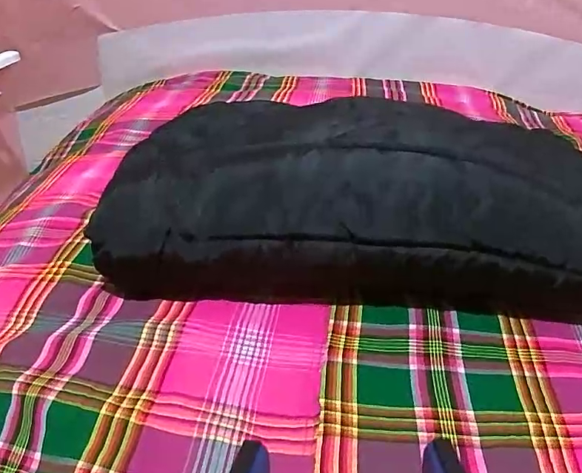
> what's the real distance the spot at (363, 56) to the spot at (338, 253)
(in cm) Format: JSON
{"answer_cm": 72}
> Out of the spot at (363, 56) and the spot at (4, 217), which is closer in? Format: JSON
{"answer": "spot at (4, 217)"}
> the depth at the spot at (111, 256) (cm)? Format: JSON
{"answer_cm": 33}
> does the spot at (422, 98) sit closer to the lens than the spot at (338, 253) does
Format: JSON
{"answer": false}
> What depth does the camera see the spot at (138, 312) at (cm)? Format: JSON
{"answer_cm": 34}
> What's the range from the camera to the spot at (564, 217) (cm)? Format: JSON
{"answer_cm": 31}
